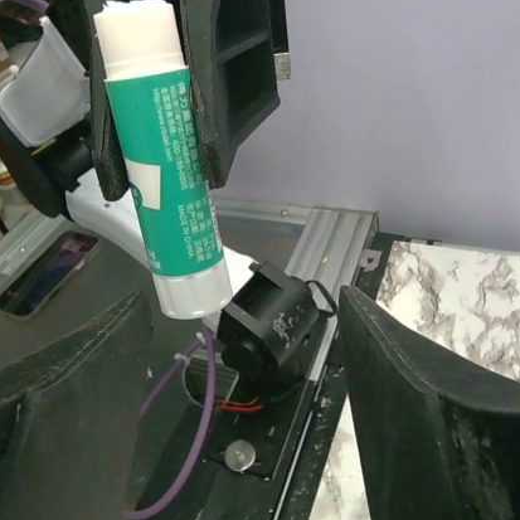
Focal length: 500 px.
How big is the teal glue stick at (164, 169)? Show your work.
Physical size ≈ 7.3 cm
Opposite edges: (132, 2), (194, 317)
Size in the image = sqrt((194 - 132)^2 + (317 - 2)^2) = 321 px
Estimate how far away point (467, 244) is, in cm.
67.7
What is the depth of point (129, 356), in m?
0.114
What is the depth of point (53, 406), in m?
0.075
